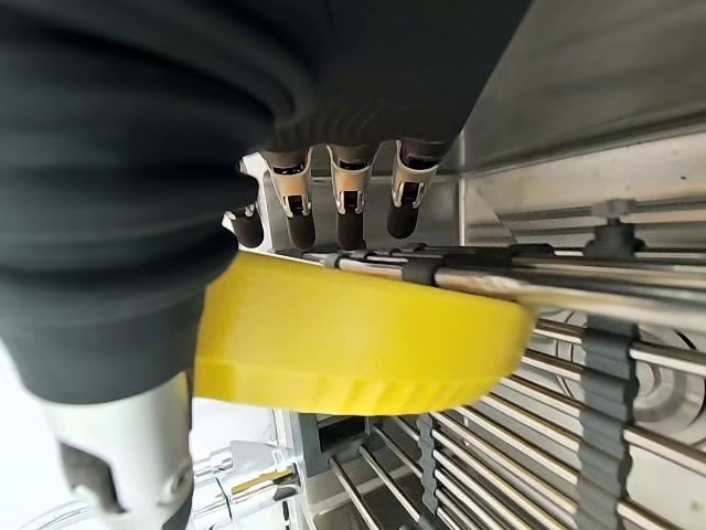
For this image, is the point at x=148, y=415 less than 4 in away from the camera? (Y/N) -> Y.
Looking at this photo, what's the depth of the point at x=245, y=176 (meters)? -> About 0.064 m.
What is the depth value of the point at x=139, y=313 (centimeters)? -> About 5.4 cm.
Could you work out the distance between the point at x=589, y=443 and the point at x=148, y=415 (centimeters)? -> About 16.1 cm.
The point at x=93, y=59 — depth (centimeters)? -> About 4.0 cm.
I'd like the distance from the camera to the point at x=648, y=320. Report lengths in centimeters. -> About 10.0 cm.
